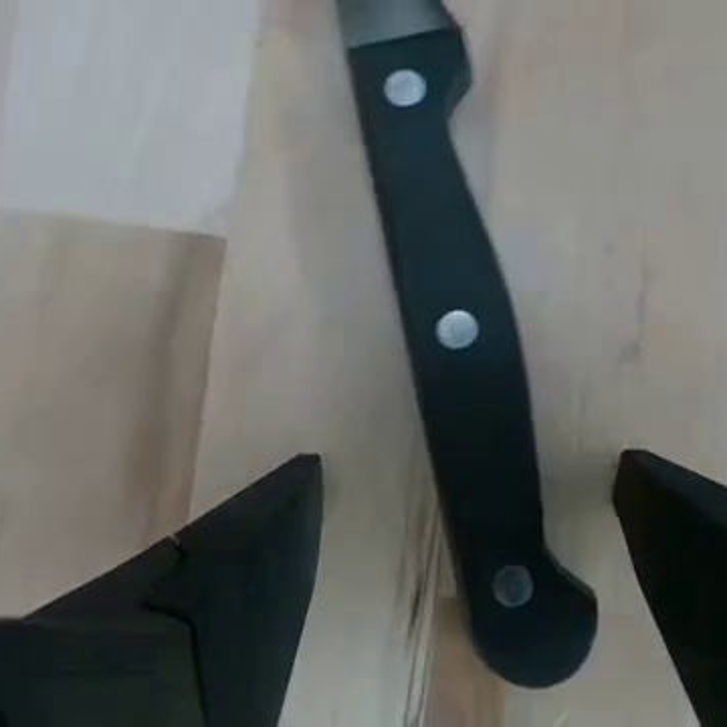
Going by the hand-eye camera, the hand must shift toward the black-handled knife at pixel (x=532, y=604) down.
To be in line with the black-handled knife at pixel (x=532, y=604), the fingertips should slide 6 millimeters to the right.
